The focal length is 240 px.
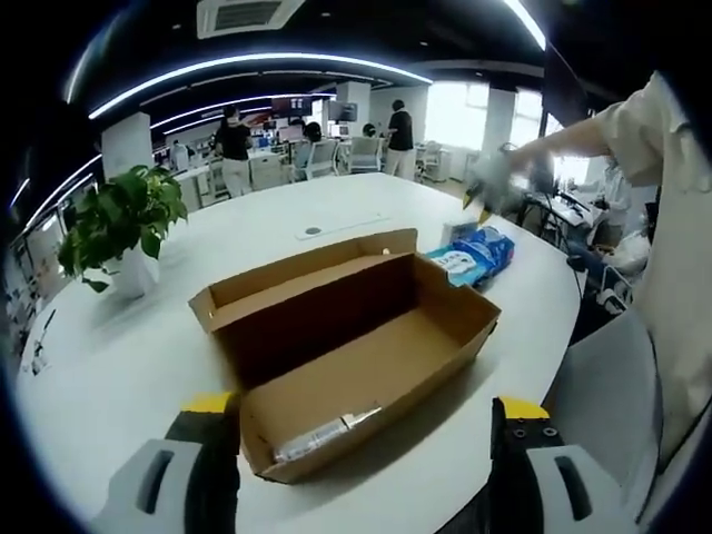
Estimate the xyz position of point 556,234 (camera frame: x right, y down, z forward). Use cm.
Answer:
(169.9, -50.1, 155.1)

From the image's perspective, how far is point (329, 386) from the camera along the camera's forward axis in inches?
10.25

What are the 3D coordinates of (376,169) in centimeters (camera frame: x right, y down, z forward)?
(13.6, -177.1, 313.0)

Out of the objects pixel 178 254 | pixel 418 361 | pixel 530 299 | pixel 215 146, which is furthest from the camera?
pixel 215 146

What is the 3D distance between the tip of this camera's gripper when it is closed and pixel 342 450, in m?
0.111

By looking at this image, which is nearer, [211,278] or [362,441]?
[362,441]

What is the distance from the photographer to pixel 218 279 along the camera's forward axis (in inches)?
16.26

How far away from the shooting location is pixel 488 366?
286mm

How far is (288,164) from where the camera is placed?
2785mm

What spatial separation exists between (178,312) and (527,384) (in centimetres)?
59.6

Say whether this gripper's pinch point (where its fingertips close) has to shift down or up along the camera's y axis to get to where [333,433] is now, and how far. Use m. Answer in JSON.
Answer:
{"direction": "down", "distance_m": 0.084}

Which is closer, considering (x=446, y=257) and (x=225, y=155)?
(x=446, y=257)

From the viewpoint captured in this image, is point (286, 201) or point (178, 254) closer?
point (178, 254)

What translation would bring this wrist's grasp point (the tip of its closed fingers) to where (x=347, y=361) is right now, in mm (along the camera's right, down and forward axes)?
(-23, 41, 166)

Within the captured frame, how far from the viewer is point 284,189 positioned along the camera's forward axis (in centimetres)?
91.8

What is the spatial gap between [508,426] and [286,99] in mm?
3493

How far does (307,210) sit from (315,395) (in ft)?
1.974

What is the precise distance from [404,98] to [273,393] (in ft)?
20.356

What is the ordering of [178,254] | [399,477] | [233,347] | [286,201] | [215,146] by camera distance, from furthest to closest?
[215,146] → [286,201] → [178,254] → [233,347] → [399,477]

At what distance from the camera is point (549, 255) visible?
0.581m

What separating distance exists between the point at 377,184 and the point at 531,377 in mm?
982

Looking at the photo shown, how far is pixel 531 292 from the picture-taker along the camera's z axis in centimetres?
42.3

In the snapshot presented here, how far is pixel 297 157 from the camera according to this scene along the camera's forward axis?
2.317 meters

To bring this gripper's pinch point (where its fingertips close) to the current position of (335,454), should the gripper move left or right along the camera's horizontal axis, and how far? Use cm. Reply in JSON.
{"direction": "left", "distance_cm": 2.6}

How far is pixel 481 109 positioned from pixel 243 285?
5166 millimetres

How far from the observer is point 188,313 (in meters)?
0.336

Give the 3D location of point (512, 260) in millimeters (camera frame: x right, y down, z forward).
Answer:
(375, -75, 521)
